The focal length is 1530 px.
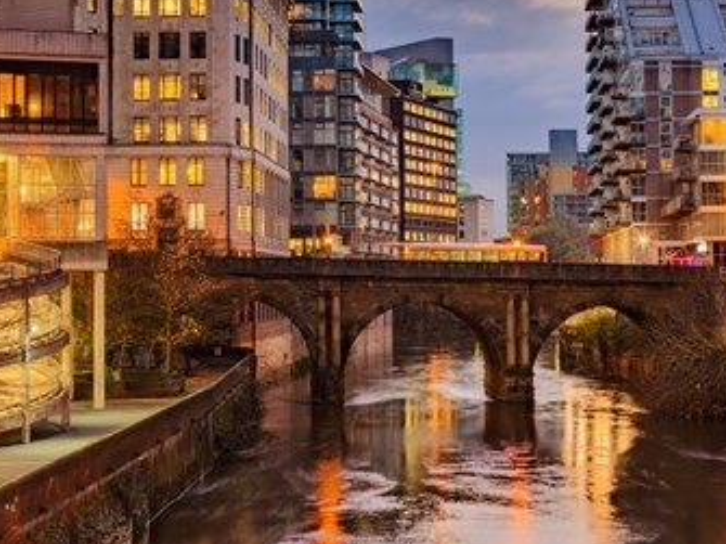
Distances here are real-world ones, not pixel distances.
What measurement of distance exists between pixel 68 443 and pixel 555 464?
24426mm

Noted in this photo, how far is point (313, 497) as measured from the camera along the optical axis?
56131 millimetres

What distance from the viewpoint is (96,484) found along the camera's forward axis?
144 feet

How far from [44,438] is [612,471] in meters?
24.4

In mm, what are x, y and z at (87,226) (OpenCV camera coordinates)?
(-14063, -2314, 77814)

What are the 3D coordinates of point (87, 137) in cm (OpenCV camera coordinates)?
(-1416, -690, 7814)

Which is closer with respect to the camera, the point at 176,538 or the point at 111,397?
the point at 176,538

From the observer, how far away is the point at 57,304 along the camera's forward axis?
182 feet

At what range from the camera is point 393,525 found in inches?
1992

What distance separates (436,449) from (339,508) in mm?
16487

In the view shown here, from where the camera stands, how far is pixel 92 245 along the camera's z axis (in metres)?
58.7

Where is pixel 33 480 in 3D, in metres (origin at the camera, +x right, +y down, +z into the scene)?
(-8.01, 5.06, 37.24)

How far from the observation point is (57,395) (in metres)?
52.0

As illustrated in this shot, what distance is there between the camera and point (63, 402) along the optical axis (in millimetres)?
52725

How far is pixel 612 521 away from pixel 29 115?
1571 inches

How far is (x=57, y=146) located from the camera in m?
78.2

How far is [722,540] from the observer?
1886 inches

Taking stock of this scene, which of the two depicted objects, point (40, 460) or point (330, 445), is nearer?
point (40, 460)

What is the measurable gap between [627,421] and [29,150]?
33747 millimetres

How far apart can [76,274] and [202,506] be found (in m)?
25.0

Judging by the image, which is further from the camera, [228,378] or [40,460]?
[228,378]
